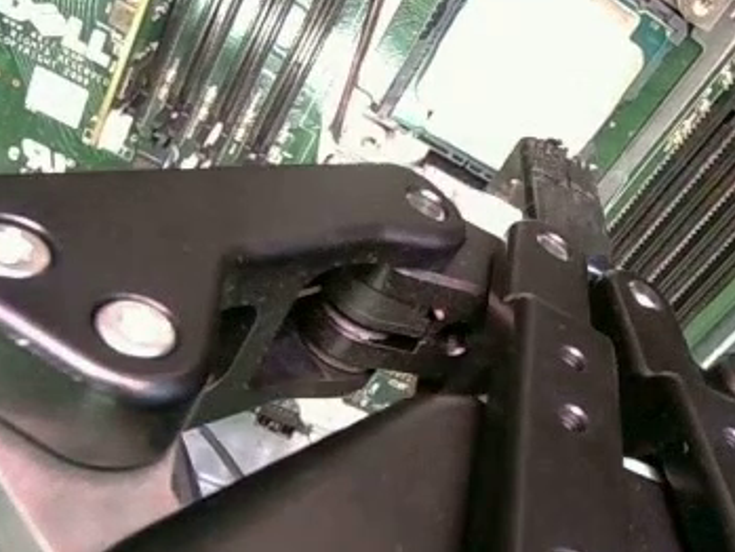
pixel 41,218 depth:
0.08 m
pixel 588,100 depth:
0.20 m
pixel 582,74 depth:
0.19 m
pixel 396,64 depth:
0.20 m
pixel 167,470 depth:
0.08 m
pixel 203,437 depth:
0.31 m
